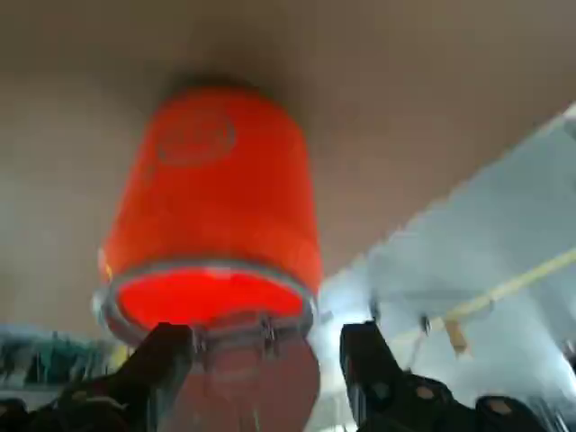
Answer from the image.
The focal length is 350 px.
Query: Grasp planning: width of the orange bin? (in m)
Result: 0.152 metres
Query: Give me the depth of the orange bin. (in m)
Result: 0.213 metres
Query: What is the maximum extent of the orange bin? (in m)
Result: 0.213 metres
